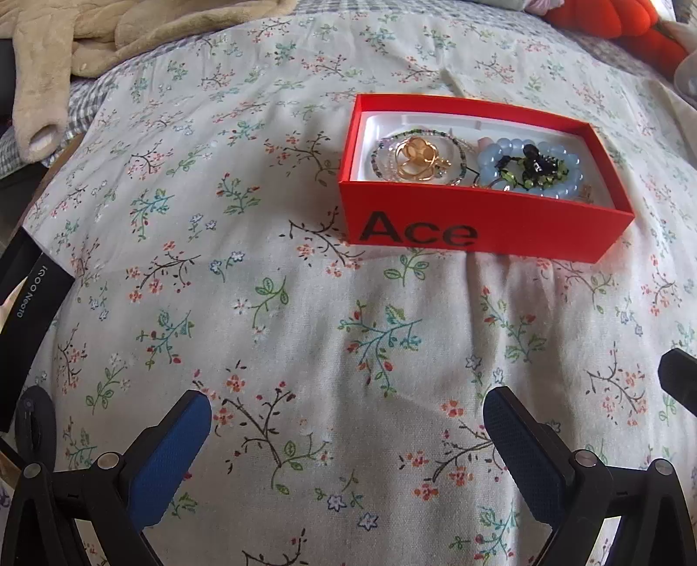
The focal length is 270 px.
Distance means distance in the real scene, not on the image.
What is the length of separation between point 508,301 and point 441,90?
0.248 m

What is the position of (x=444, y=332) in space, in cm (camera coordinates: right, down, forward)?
(5.4, 2.2, 17.5)

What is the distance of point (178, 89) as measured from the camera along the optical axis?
36.6 cm

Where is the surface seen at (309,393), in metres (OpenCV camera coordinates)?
(-0.021, 0.053, 0.164)

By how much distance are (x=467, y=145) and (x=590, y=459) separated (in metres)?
0.190

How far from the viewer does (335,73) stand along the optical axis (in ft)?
1.104

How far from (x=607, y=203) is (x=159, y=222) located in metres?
0.324

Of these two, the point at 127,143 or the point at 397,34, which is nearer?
the point at 127,143

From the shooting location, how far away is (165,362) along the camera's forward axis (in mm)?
168

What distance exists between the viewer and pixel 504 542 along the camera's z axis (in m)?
0.112

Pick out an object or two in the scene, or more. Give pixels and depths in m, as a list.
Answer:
- jewelry (529, 168): 0.167 m
- red box (479, 231): 0.176 m

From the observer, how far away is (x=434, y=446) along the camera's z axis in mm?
145

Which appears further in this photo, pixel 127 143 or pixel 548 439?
pixel 127 143

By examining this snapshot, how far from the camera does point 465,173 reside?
0.176 metres

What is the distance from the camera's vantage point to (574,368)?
0.489 ft

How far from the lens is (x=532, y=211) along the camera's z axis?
0.151 m

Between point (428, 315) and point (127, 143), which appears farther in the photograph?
point (127, 143)
